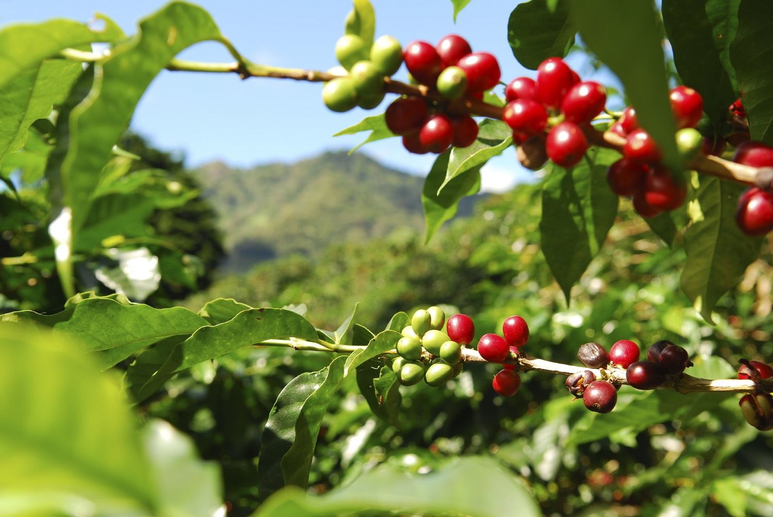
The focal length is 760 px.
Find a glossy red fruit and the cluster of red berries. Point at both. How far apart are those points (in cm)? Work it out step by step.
Glossy red fruit: at (553, 82), depth ~ 20.8 cm
Cluster of red berries: at (448, 82), depth ~ 20.4 cm
Offset in the image plane ~ 2.9 cm
Depth offset = 20.8 - 20.4 = 0.4 cm
Distance = sqrt(offset in the image plane**2 + depth offset**2) = sqrt(2.9**2 + 0.4**2) = 2.9 cm
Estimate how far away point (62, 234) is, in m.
0.180
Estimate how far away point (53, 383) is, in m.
0.130
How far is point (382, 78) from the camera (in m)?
0.205
